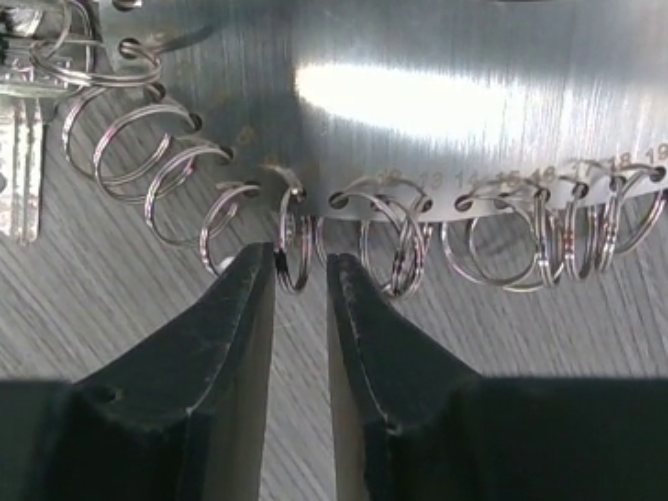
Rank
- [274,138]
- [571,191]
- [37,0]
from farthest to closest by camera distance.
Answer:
[571,191], [274,138], [37,0]

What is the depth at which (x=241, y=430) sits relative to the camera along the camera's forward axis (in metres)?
0.08

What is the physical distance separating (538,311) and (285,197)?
0.08 metres

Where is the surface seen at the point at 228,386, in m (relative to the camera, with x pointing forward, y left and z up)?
(0.078, 0.011, -0.014)

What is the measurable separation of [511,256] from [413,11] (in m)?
0.07

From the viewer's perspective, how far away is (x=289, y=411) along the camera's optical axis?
18.7 centimetres

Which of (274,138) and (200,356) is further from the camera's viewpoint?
(274,138)

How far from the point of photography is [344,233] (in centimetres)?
16.4

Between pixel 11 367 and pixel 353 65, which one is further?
pixel 11 367

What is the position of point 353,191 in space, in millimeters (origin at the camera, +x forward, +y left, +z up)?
(156, -4, 13)

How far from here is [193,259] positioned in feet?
0.52

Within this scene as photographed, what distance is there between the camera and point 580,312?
0.626ft

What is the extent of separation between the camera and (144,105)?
0.14 meters

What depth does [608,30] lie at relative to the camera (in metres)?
0.15

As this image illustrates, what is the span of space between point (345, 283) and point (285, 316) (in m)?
0.05

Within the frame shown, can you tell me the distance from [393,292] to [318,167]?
0.127ft

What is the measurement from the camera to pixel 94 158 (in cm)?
13.8

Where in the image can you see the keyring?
(294, 243)
